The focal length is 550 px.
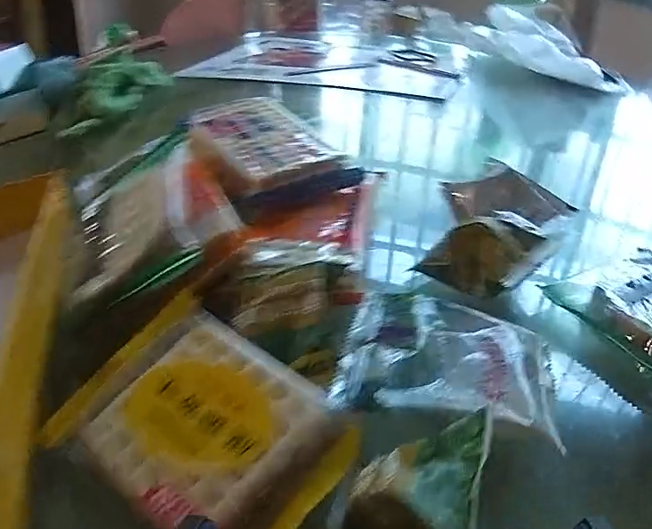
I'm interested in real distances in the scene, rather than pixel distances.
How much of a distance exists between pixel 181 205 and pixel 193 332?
73 mm

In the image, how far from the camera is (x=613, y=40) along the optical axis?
1350 mm

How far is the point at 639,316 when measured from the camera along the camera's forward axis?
0.224 metres

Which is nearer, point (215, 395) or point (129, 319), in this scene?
point (215, 395)

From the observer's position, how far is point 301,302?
217 millimetres

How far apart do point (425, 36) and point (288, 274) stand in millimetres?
726

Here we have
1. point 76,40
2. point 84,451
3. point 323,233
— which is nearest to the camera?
point 84,451

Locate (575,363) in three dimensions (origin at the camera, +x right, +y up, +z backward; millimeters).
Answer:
(129, -48, -261)

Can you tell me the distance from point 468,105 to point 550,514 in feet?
1.396

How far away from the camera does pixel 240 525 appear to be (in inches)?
5.72

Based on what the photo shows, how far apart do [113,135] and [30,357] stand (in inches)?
12.22

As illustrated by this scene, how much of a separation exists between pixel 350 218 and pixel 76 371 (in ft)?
0.497

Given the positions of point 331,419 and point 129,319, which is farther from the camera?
point 129,319

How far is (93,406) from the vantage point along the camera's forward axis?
181mm

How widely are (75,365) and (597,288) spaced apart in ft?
0.803

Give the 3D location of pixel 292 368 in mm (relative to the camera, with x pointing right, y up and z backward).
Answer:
(-12, -37, -195)

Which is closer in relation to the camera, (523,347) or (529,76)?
(523,347)

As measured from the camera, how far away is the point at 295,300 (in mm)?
219

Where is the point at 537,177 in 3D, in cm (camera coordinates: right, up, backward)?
(16.3, 7.3, -40.6)

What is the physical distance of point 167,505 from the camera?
0.147m

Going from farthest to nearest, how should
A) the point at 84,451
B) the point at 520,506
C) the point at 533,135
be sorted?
the point at 533,135
the point at 520,506
the point at 84,451

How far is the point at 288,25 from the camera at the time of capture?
0.855 meters

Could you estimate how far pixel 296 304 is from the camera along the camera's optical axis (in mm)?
216
